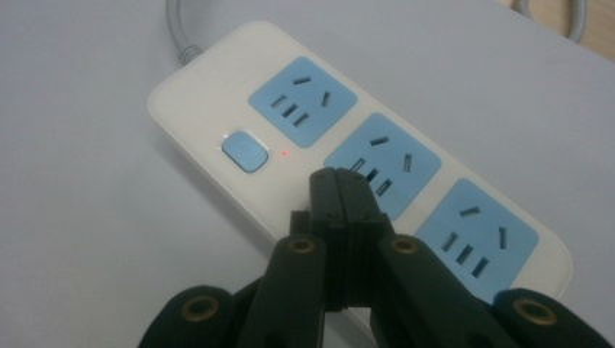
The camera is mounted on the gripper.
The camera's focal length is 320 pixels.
What is the true 3D distance from the spot at pixel (383, 332) to the power strip at (218, 102), in inches? Digits only.
4.1
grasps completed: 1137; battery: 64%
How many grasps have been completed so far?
1137 grasps
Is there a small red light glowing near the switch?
Yes, there is.
What's the distance to the power strip at (218, 102) from the camera position, in inches? Digits only.
5.1
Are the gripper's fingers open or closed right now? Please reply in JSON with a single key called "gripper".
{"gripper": "closed"}
Distance of the spot at pixel (50, 150) from the lens, in inches? Digits only.
6.0
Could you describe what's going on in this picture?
A white power strip with blue socket panels and a blue switch lies diagonally on a pale surface, with a grey cord running from one end. A dark robotic gripper reaches in from the bottom of the view, its tips in front of the strip. A bit of wood-coloured surface and more grey cable show in the top right corner.
